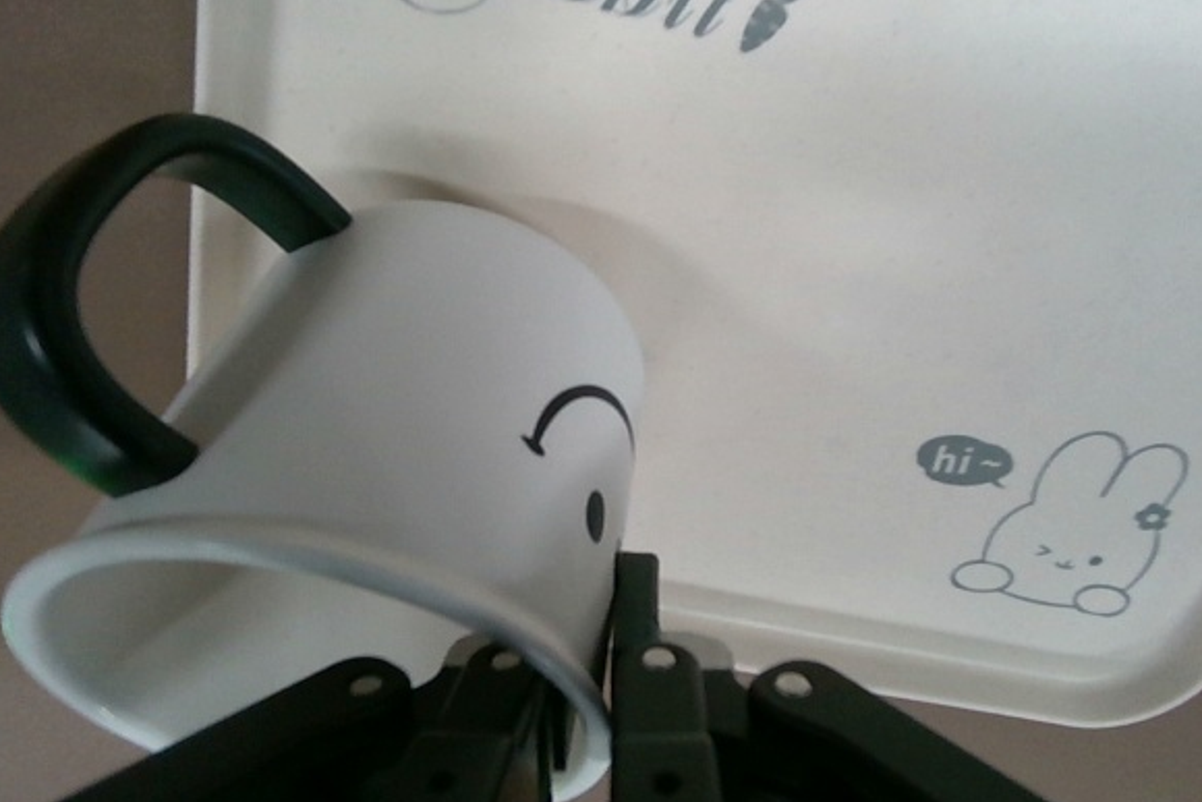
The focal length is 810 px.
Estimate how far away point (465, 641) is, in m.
0.127
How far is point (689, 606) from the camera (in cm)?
24.2
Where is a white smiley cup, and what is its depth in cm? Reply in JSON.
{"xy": [388, 471], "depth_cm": 10.6}
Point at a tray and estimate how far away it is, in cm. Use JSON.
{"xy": [908, 117], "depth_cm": 18.1}
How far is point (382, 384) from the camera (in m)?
0.116
